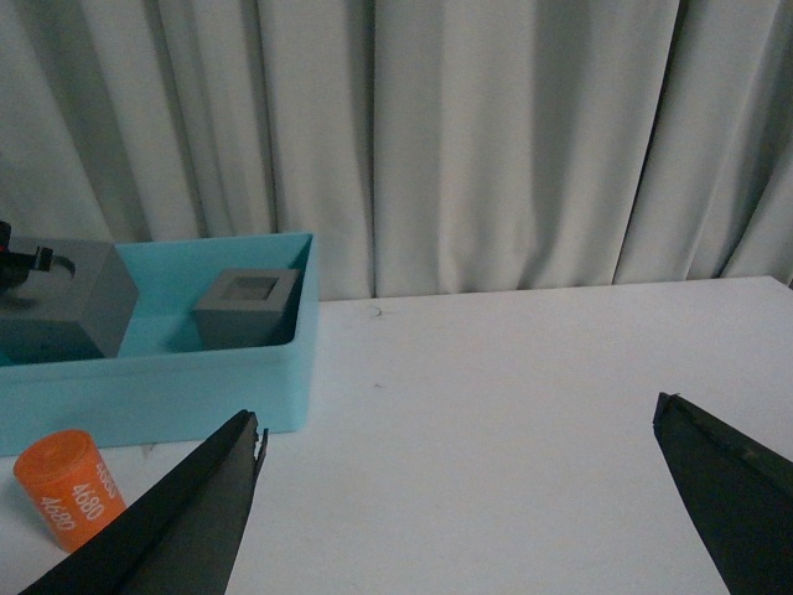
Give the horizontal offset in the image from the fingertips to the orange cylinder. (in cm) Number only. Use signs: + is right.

-22.8

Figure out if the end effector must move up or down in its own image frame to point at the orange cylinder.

down

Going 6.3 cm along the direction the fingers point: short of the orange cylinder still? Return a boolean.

True

